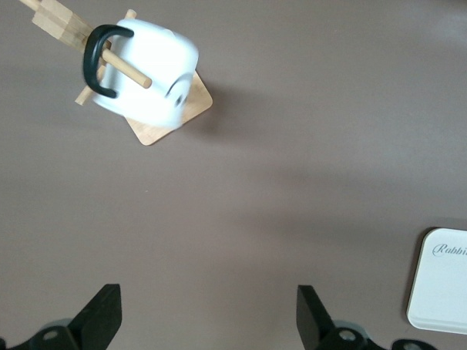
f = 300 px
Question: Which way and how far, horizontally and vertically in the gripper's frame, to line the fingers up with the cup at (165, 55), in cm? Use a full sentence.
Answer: To center the cup at (165, 55) on the tool axis, the gripper moves 4.9 centimeters to the left and 17.6 centimeters up.

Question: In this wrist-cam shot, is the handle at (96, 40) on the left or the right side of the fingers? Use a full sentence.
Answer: Measured against the claw, the handle at (96, 40) lies left.

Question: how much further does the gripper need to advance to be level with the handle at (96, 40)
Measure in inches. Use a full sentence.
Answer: The gripper's remaining advance to be level with the handle at (96, 40) is 4.3 inches.

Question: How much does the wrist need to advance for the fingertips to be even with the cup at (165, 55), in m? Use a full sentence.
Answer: Along the tool axis, the cup at (165, 55) sits beyond the tool tip by 0.132 meters.

